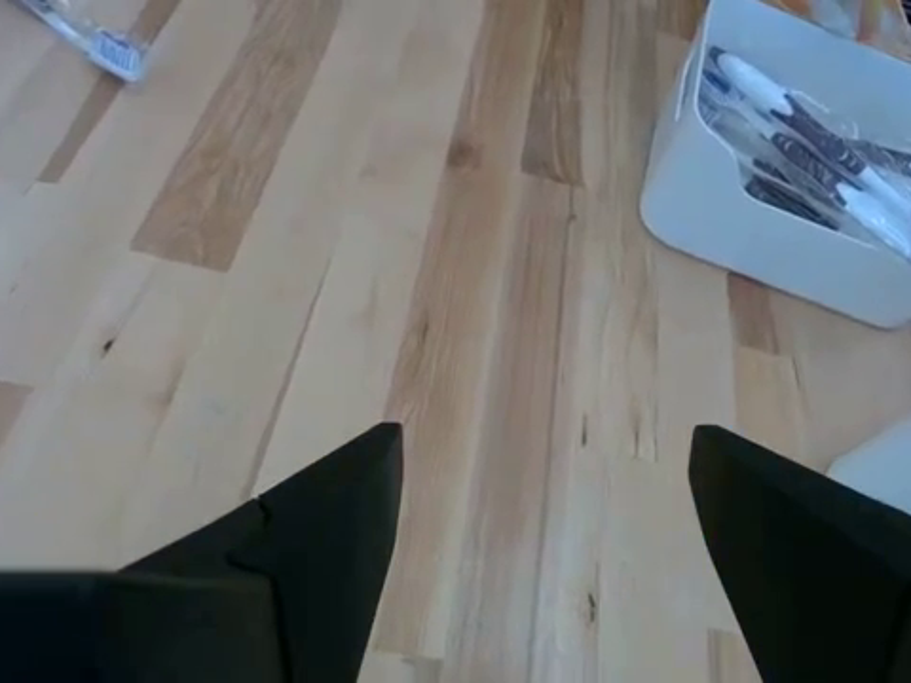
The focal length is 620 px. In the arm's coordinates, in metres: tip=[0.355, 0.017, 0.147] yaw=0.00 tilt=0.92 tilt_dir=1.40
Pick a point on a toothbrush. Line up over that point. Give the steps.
Toothbrush: pixel (765, 93)
Where the gripper would land: (423, 593)
Error right in the picture ≈ 0.172 m
Error up in the picture ≈ 0.268 m
Picture right, in the arm's axes = (cos(yaw), sin(yaw)) = (cos(0.00), sin(0.00)) = (1.000, 0.000)
Picture up, in the arm's axes = (-sin(yaw), cos(yaw)) = (0.000, 1.000)
Move = error right × picture right + error up × picture up = 0.172 × (1.000, 0.000) + 0.268 × (0.000, 1.000) = (0.172, 0.268) m
Target = tip + move = (0.355, 0.017) + (0.172, 0.268) = (0.527, 0.285) m
Distance to move = √(0.172² + 0.268²) = 0.318 m
Lined up before the move (within 0.02 m)? 0.318 ≥ 0.02, so no
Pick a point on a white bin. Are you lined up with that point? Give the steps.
White bin: pixel (910, 105)
Where the gripper would land: (423, 593)
Error right in the picture ≈ 0.275 m
Error up in the picture ≈ 0.284 m
Picture right, in the arm's axes = (cos(yaw), sin(yaw)) = (cos(0.00), sin(0.00)) = (1.000, 0.000)
Picture up, in the arm's axes = (-sin(yaw), cos(yaw)) = (0.000, 1.000)
Move = error right × picture right + error up × picture up = 0.275 × (1.000, 0.000) + 0.284 × (0.000, 1.000) = (0.275, 0.284) m
Target = tip + move = (0.355, 0.017) + (0.275, 0.284) = (0.630, 0.301) m
Distance to move = √(0.275² + 0.284²) = 0.395 m
Lined up (within 0.02 m)? 0.395 ≥ 0.02, so no
